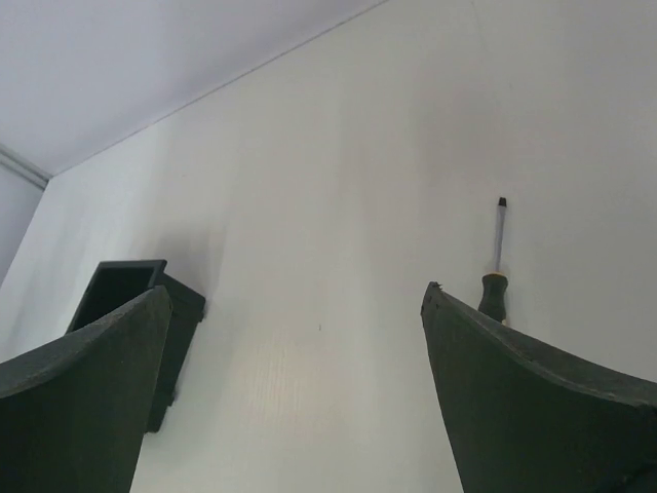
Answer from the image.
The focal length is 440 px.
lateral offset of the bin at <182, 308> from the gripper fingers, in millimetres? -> left 118
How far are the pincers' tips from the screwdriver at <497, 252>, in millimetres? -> 229
